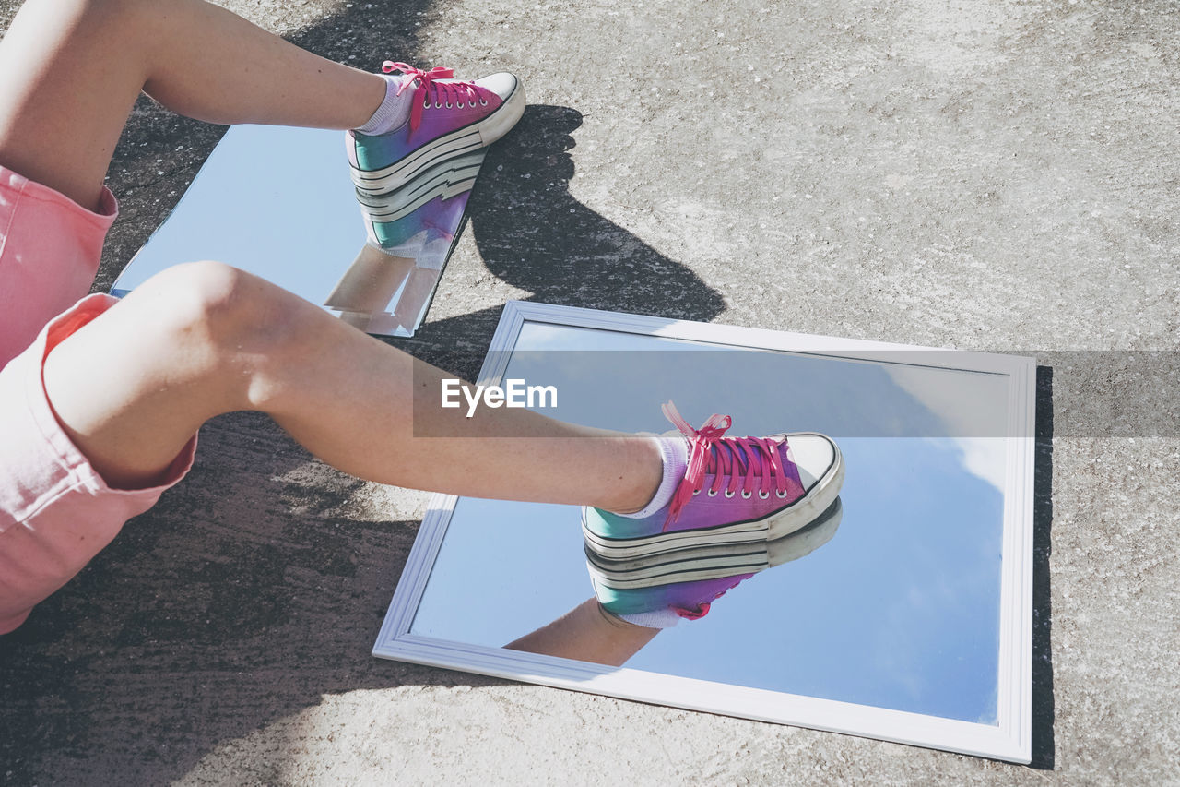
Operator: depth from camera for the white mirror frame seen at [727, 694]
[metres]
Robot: 1.367
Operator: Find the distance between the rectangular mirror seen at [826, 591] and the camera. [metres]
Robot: 1.448
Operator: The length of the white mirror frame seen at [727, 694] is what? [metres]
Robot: 0.580
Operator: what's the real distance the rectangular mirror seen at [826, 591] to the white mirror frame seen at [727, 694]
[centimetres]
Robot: 15.6
